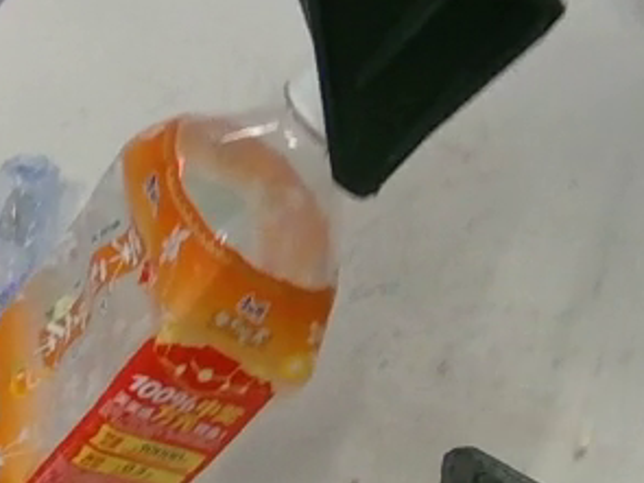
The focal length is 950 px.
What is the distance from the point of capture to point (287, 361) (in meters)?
0.288

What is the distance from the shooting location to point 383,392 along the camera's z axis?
501 mm

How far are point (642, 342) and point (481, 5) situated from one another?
29.0cm

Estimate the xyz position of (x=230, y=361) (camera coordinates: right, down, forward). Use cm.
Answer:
(-2.8, 3.6, 27.9)

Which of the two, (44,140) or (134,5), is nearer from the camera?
(44,140)

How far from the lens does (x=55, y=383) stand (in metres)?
0.309

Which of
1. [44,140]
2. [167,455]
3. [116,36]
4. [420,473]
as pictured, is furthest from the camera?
[116,36]

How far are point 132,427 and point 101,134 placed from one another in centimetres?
44.7

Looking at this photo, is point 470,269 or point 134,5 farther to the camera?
point 134,5

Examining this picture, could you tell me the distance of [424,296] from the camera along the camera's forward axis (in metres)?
0.534

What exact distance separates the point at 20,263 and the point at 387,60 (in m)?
0.423

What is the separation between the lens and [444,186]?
0.581 meters

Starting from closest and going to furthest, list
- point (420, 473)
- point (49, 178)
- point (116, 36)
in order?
point (420, 473)
point (49, 178)
point (116, 36)

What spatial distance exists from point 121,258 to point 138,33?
49.9 centimetres

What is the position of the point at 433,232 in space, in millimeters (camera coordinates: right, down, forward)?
(62, -4, 562)

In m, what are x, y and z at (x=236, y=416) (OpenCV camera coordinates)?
(-0.027, 0.055, 0.293)

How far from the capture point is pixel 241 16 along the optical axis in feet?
2.432

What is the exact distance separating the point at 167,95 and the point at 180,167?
427 millimetres

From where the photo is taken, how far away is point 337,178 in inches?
10.96

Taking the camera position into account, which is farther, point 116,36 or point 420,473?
point 116,36

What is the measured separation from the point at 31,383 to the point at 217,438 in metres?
0.074

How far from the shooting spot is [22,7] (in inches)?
33.05

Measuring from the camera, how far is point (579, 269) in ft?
1.709
